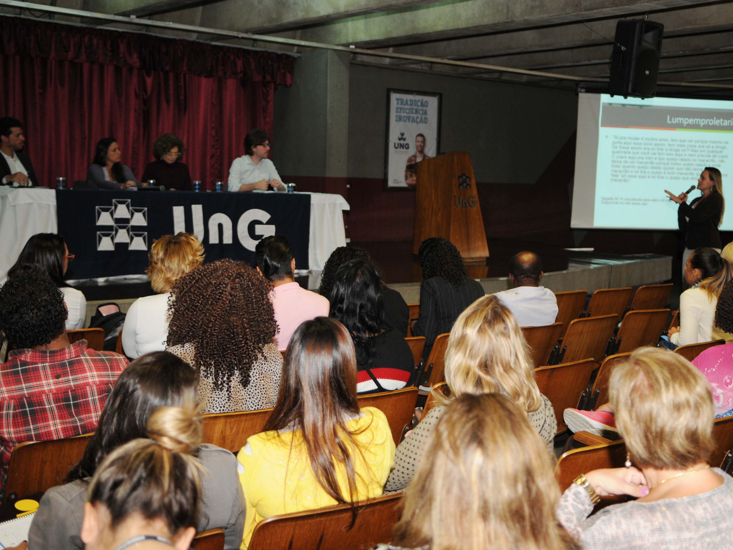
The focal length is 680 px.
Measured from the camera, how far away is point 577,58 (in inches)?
360

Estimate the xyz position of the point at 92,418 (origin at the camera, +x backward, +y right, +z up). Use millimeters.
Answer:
(-2191, -871, -457)

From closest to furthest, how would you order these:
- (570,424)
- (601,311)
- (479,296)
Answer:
(570,424) < (479,296) < (601,311)

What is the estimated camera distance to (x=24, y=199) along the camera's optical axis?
5093mm

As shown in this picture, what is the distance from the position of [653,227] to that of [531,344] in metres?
7.24

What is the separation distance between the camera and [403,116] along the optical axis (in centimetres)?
1006

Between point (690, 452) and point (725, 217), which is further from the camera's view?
point (725, 217)

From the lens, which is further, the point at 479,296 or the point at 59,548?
the point at 479,296

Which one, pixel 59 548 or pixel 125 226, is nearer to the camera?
pixel 59 548

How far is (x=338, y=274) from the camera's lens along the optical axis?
111 inches

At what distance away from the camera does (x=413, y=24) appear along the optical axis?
26.0 ft

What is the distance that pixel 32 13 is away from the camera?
24.9 feet

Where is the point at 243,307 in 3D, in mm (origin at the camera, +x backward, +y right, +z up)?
(-2292, -411, -109)

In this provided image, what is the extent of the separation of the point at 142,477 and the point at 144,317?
6.19 feet

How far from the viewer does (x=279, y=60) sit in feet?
29.7

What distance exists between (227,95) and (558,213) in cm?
626

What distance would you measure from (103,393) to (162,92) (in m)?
7.10

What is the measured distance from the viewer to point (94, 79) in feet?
26.6

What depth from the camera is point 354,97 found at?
9.59m

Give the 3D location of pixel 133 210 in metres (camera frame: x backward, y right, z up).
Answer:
(-5.58, -1.89, 0.53)

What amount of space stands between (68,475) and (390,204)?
894 cm

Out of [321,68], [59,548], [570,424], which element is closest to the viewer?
[59,548]

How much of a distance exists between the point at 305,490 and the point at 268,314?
2.62 feet
